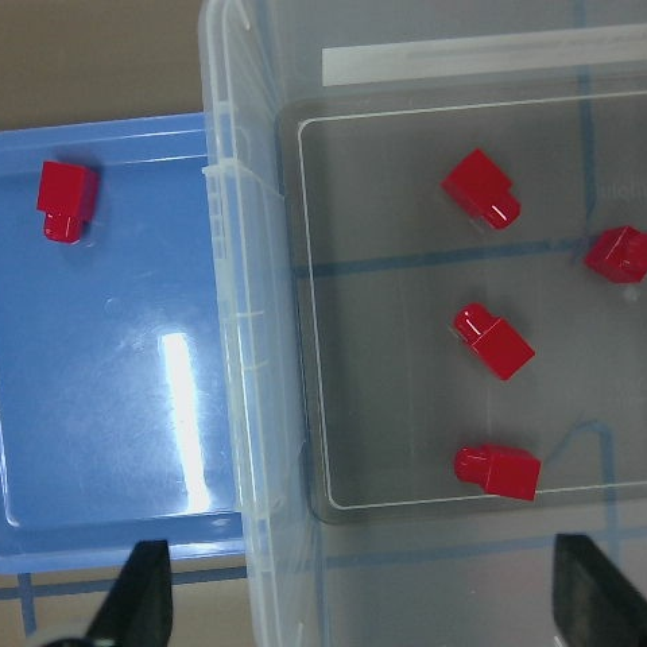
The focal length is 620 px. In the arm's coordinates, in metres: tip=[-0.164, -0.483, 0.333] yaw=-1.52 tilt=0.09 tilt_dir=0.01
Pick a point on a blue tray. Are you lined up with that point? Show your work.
Blue tray: at (80, 371)
Where the gripper would land: (327, 388)
Error right in the picture: about -0.197 m
Error up in the picture: about 0.017 m
Picture right, in the arm's axes = (cos(yaw), sin(yaw)) = (cos(-1.52), sin(-1.52)) = (0.051, -0.999)
Picture up, in the arm's axes = (-sin(yaw), cos(yaw)) = (0.999, 0.051)
Move = error right * picture right + error up * picture up = -0.197 * (0.051, -0.999) + 0.017 * (0.999, 0.051) = (0.007, 0.198) m
Goal = tip + move = (-0.164, -0.483) + (0.007, 0.198) = (-0.157, -0.285) m
Length of the move = sqrt(0.007^2 + 0.198^2) = 0.198 m
Lined up (within 0.02 m)? 0.198 >= 0.02, so no
